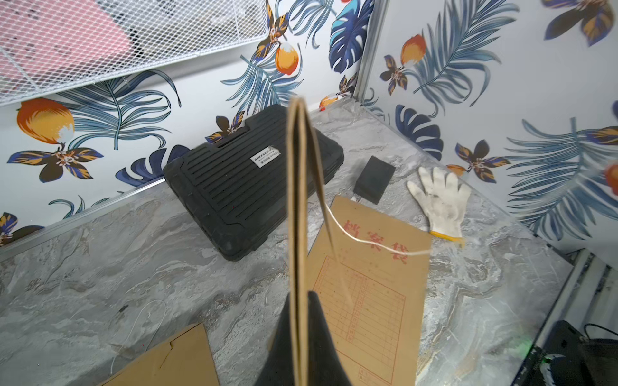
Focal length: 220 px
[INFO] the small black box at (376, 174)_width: 7 centimeters
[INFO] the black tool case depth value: 45 centimeters
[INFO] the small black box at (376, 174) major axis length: 11 centimeters
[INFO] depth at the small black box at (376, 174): 55 centimeters
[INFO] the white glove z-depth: 55 centimeters
